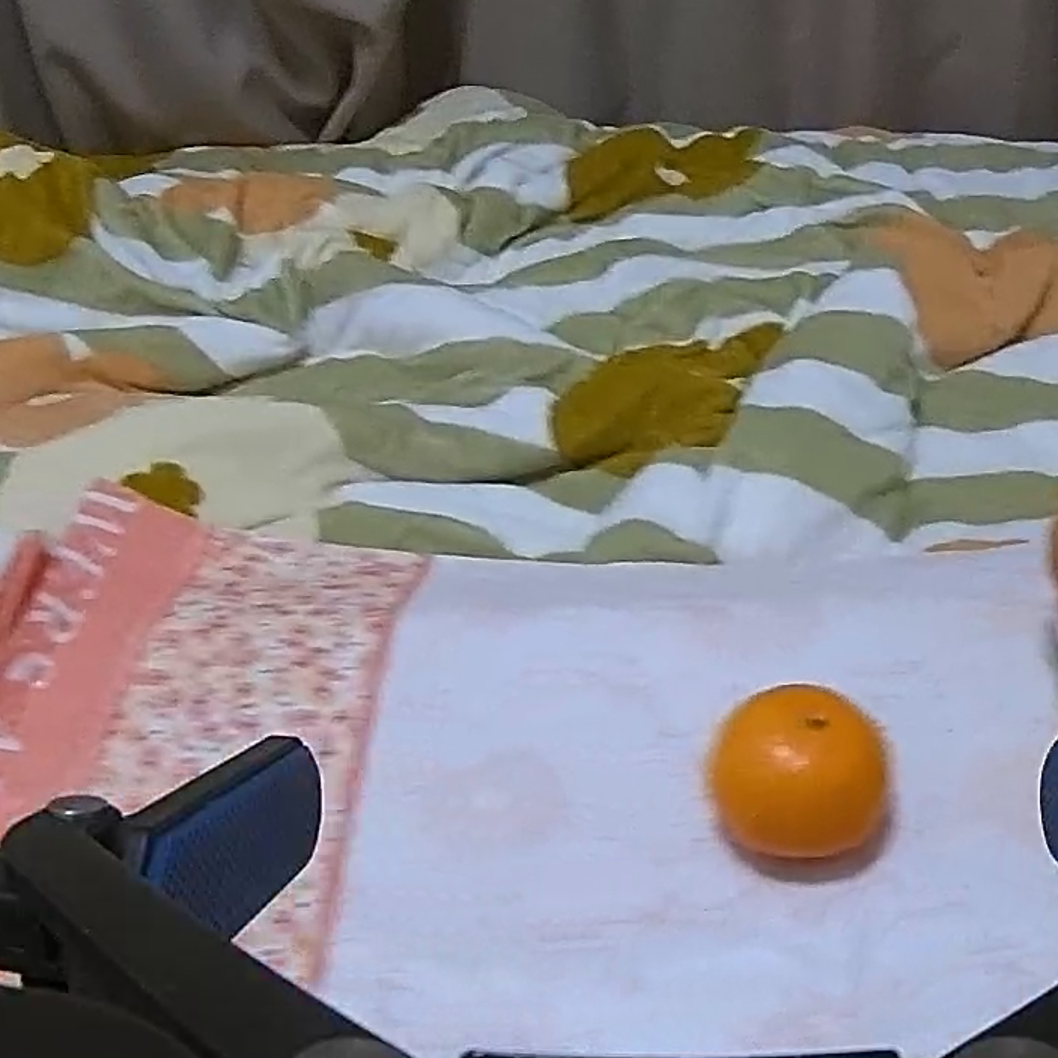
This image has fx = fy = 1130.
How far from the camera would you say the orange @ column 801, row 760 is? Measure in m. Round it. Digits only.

0.34

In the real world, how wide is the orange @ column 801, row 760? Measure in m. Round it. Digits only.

0.06

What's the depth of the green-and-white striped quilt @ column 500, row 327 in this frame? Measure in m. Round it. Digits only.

0.96

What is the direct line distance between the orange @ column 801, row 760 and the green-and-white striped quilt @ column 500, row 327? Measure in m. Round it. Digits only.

0.69

